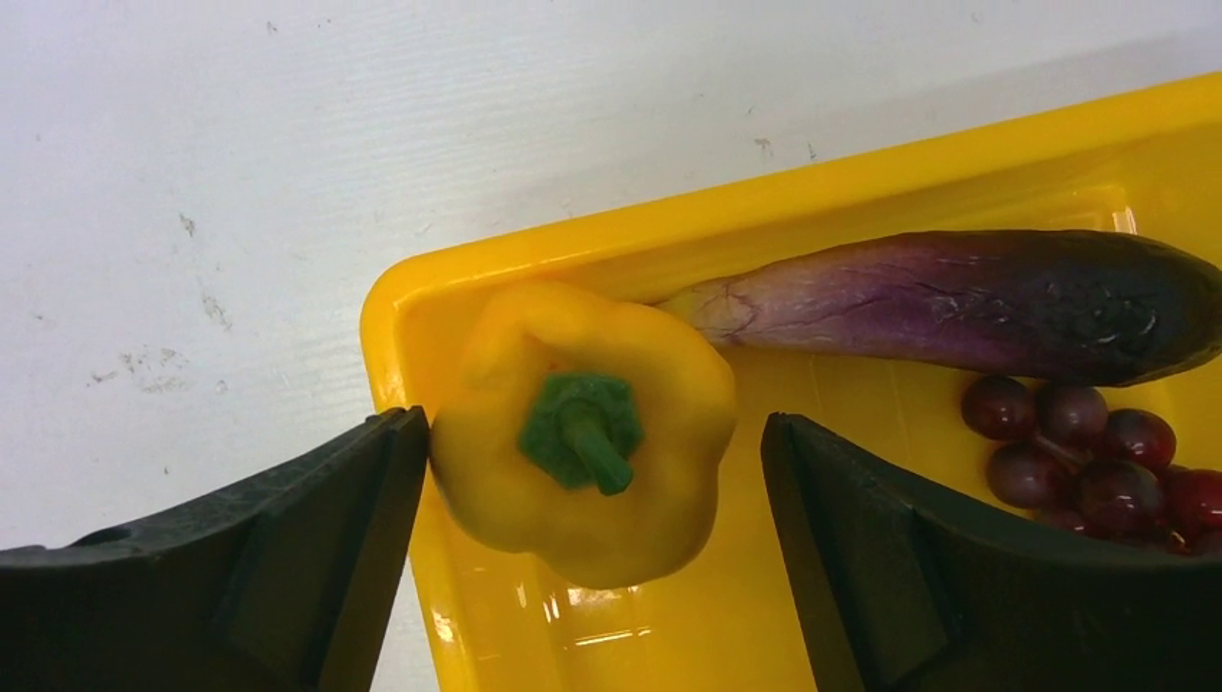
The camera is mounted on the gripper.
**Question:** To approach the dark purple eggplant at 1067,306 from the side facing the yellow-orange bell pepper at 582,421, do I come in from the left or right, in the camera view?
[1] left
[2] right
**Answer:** [1] left

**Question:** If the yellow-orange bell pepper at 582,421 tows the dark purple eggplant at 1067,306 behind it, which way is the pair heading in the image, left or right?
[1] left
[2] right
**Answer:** [1] left

